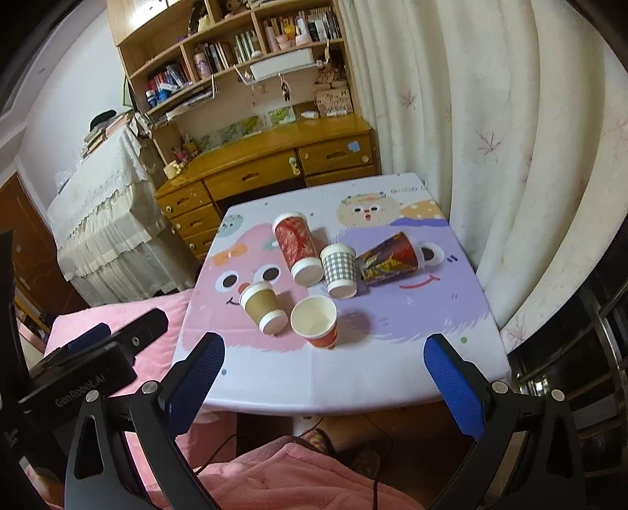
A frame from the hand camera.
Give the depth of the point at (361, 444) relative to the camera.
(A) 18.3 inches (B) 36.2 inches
B
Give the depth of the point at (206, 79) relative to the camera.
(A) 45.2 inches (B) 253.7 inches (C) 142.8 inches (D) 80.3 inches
A
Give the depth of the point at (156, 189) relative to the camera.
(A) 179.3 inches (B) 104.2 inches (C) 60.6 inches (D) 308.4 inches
C
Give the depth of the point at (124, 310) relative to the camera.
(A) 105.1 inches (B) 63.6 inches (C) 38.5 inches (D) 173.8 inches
C
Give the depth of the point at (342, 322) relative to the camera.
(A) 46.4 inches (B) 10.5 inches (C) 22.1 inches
C
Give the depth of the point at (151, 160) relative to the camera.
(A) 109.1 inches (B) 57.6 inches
B
